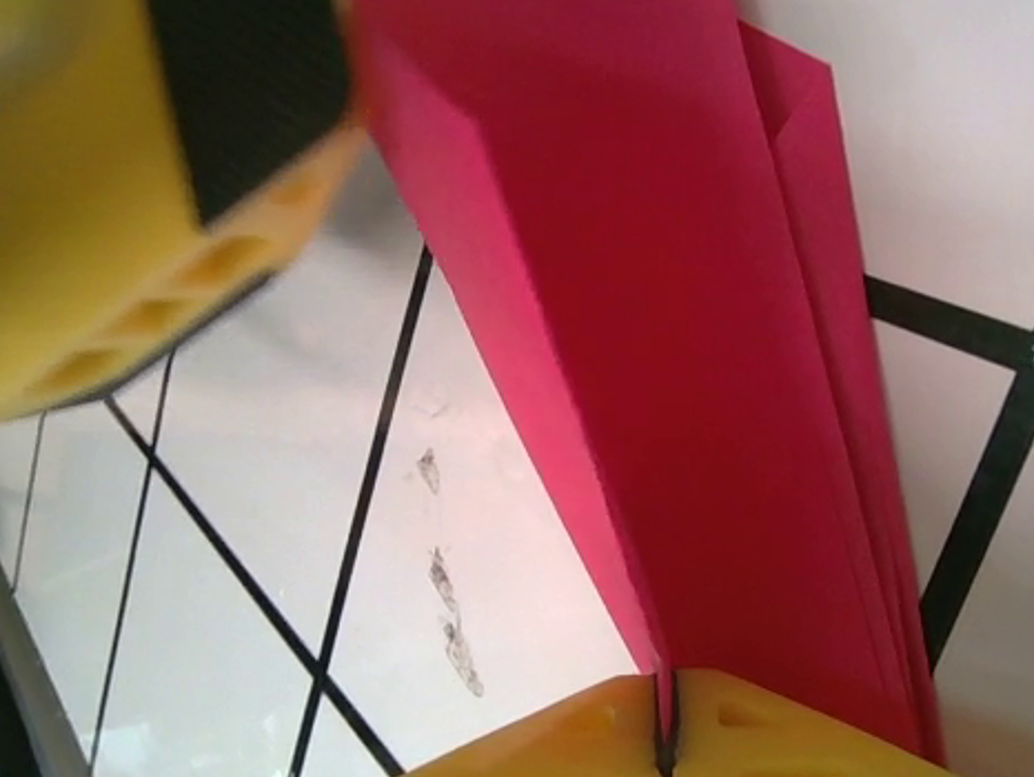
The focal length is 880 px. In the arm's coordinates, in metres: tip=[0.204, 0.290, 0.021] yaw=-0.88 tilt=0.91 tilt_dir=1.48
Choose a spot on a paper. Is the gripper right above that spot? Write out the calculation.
Paper: pixel (673, 303)
Spot straight below the gripper: (738, 704)
Offset right in the picture ~ -0.002 m
Offset up in the picture ~ 0.047 m
Picture right, in the arm's axes = (cos(yaw), sin(yaw)) = (cos(-0.88), sin(-0.88)) = (0.637, -0.771)
Picture up, in the arm's axes = (-sin(yaw), cos(yaw)) = (0.771, 0.637)
Move = offset right * picture right + offset up * picture up = -0.002 * (0.637, -0.771) + 0.047 * (0.771, 0.637) = (0.035, 0.031) m
New position = tip + move = (0.204, 0.290) + (0.035, 0.031) = (0.239, 0.321) m
Distance to move = sqrt(0.035**2 + 0.031**2) = 0.047 m
Lined up (within 0.02 m)? 0.047 >= 0.02, so no
